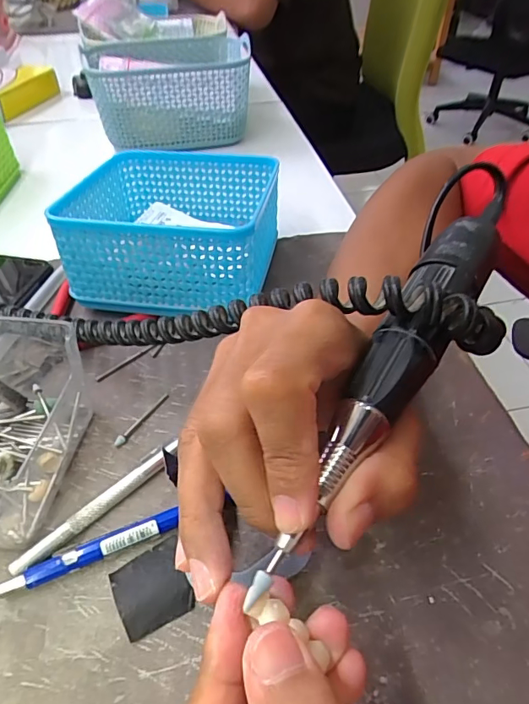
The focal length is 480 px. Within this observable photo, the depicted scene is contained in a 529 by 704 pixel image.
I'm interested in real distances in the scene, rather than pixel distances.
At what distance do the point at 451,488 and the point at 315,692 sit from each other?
14.5cm

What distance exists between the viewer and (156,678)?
0.599ft

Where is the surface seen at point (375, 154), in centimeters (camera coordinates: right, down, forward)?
(29.2, -52.0, 125.2)

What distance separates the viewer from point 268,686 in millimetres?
118

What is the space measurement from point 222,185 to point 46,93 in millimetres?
427

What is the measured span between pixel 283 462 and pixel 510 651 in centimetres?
13.4

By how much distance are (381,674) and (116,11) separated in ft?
2.331

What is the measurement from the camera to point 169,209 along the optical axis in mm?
391

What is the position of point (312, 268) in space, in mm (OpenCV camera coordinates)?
(37, -64, 367)

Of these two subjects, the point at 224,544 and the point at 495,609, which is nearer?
the point at 224,544

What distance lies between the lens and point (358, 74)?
4.486ft

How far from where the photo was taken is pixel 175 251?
0.281 meters

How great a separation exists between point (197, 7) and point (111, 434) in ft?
3.904

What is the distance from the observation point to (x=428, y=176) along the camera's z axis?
34.0cm

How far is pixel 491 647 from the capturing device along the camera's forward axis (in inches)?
7.40

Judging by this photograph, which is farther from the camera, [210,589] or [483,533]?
[483,533]

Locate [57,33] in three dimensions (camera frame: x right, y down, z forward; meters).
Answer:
(-0.389, -0.601, 0.898)

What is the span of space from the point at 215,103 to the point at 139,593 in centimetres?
45.7

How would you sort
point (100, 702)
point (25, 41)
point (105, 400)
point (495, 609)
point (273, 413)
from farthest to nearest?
1. point (25, 41)
2. point (105, 400)
3. point (495, 609)
4. point (100, 702)
5. point (273, 413)

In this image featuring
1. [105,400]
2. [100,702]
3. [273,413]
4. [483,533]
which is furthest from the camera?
[105,400]

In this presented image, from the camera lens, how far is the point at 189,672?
0.184 meters

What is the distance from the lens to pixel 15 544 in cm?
21.6

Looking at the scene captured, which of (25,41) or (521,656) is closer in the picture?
(521,656)
